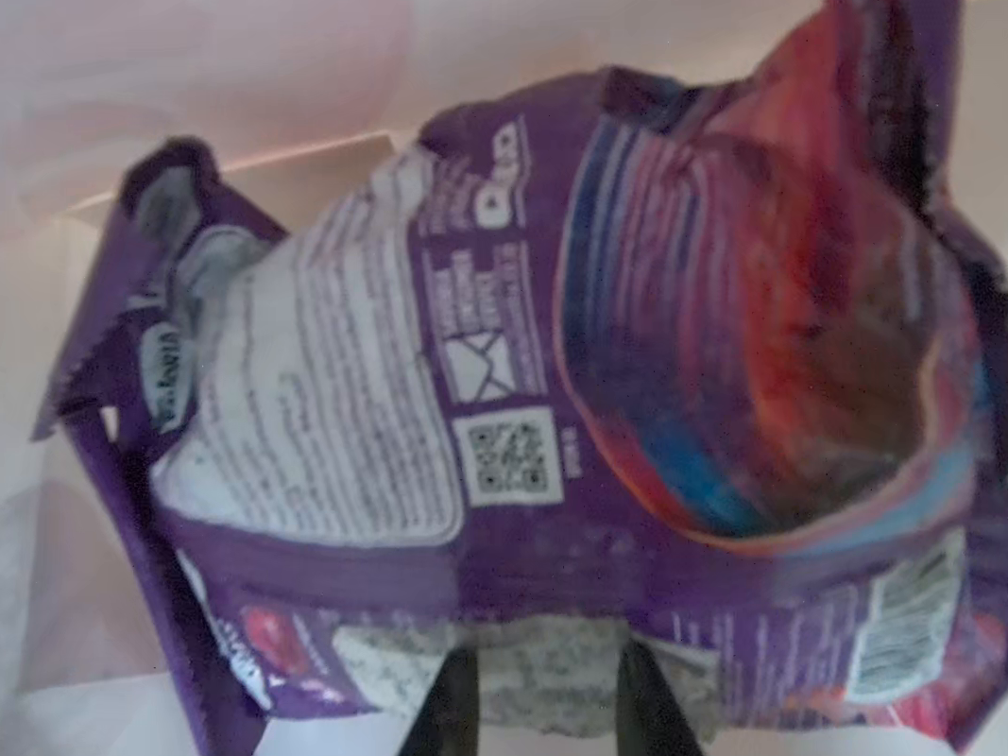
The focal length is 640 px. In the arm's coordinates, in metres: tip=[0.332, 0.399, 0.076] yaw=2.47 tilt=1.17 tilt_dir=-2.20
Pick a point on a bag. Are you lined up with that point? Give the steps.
Bag: pixel (513, 344)
Where the gripper would land if lowered vertically: (540, 677)
Gap right in the picture: about 0.000 m
Gap up in the picture: about 0.029 m
Picture right, in the arm's axes = (cos(yaw), sin(yaw)) = (cos(2.47), sin(2.47)) = (-0.783, 0.622)
Picture up, in the arm's axes = (-sin(yaw), cos(yaw)) = (-0.622, -0.783)
Move = gap right * picture right + gap up * picture up = 0.000 * (-0.783, 0.622) + 0.029 * (-0.622, -0.783) = (-0.018, -0.023) m
New position = tip + move = (0.332, 0.399) + (-0.018, -0.023) = (0.314, 0.376) m
Distance to move = sqrt((-0.018)^2 + (-0.023)^2) = 0.029 m
Lined up (within 0.02 m)? 0.029 >= 0.02, so no
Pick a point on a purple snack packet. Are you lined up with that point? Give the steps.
Purple snack packet: pixel (623, 365)
Where the gripper would land if lowered vertically: (540, 677)
Gap right in the picture: about 0.014 m
Gap up in the picture: about 0.025 m
Picture right, in the arm's axes = (cos(yaw), sin(yaw)) = (cos(2.47), sin(2.47)) = (-0.783, 0.622)
Picture up, in the arm's axes = (-sin(yaw), cos(yaw)) = (-0.622, -0.783)
Move = gap right * picture right + gap up * picture up = 0.014 * (-0.783, 0.622) + 0.025 * (-0.622, -0.783) = (-0.027, -0.011) m
New position = tip + move = (0.332, 0.399) + (-0.027, -0.011) = (0.305, 0.388) m
Distance to move = sqrt((-0.027)^2 + (-0.011)^2) = 0.029 m
Lined up (within 0.02 m)? 0.029 >= 0.02, so no
